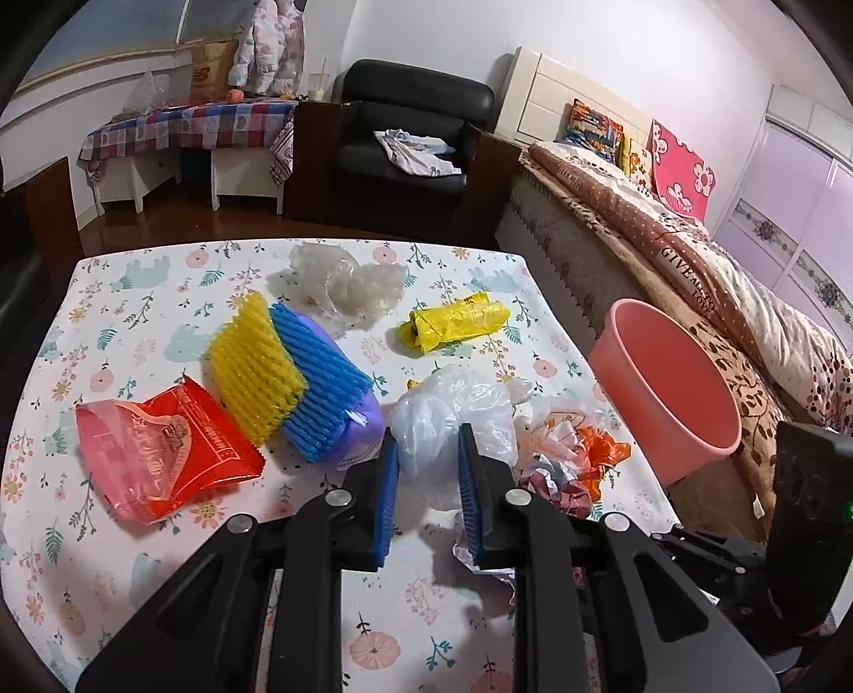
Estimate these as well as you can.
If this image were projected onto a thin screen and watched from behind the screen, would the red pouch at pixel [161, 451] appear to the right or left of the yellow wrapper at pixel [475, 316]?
Right.

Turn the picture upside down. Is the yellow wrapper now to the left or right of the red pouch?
Left.

